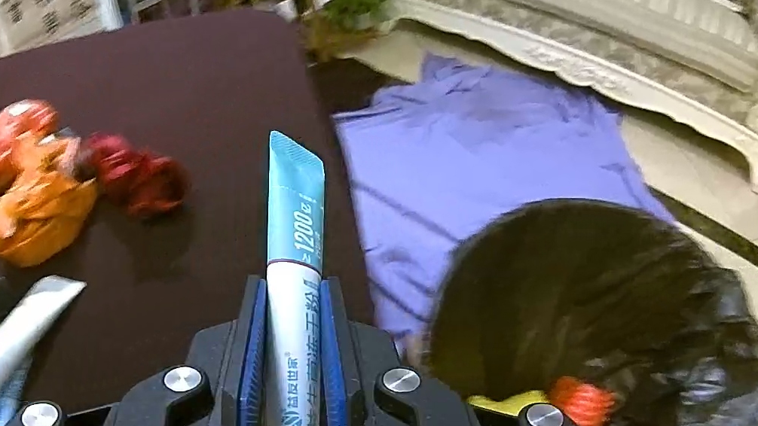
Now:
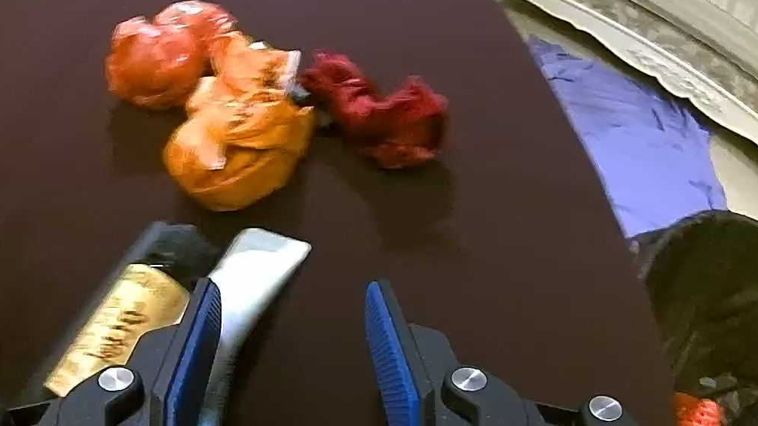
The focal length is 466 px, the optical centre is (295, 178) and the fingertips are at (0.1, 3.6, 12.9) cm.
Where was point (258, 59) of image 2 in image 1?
[41, 151]
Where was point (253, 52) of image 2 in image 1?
[39, 147]
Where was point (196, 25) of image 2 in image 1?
[19, 124]
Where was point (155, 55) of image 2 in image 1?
out of view
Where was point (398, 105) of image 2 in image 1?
[129, 172]
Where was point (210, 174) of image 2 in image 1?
[7, 241]
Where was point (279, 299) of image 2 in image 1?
[57, 324]
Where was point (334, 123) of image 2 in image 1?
[104, 190]
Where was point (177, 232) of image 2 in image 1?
out of view
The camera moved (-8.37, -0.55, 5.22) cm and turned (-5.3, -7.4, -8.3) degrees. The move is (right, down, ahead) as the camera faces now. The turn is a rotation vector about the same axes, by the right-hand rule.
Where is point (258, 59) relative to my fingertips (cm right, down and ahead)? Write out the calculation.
Match in image 1: (41, 151)
Lens distortion: too large to triangulate
Estimated depth: about 17.3 cm
Right of the camera: about -1.4 cm
Down from the camera: about -4.6 cm
From the fingertips = (right, down, depth) - fingertips = (-1.4, -4.6, 17.3) - (0.1, 3.6, 12.9) = (-1.5, -8.2, 4.4) cm
Between the fingers? no
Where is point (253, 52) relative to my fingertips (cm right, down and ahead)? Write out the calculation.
Match in image 1: (39, 147)
Lens distortion: too large to triangulate
Estimated depth: about 17.3 cm
Right of the camera = (x - centre x) * depth / focal length = (253 - 295) * 17.3 / 466 = -1.6 cm
Down from the camera = (y - centre y) * depth / focal length = (52 - 178) * 17.3 / 466 = -4.7 cm
From the fingertips = (right, down, depth) - fingertips = (-1.6, -4.7, 17.3) - (0.1, 3.6, 12.9) = (-1.7, -8.3, 4.4) cm
Between the fingers? no
